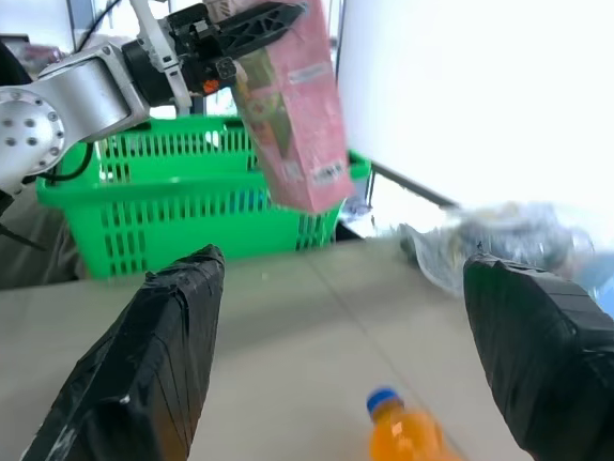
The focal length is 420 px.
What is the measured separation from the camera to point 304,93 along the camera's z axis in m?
0.319

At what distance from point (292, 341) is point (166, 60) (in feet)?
0.975

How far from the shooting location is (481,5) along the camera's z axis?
3.005ft

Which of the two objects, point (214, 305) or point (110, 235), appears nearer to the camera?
point (214, 305)

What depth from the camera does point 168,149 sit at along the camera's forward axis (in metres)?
0.757

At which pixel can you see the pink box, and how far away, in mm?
[292, 106], 321 mm

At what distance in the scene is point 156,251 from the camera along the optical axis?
0.532 meters

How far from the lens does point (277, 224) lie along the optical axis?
59.2 centimetres

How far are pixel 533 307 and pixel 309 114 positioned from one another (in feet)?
0.908

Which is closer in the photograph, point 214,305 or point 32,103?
point 214,305

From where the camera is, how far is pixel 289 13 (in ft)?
0.946

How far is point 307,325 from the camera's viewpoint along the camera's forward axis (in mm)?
474

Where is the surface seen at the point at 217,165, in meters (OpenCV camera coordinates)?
(-0.170, -0.124, 0.804)

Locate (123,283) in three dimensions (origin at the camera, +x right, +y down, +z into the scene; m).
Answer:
(-0.227, 0.066, 0.516)

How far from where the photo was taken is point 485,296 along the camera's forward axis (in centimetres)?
9.0

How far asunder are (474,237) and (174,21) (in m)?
0.454

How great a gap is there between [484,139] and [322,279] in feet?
2.023

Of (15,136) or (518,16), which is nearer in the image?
(15,136)
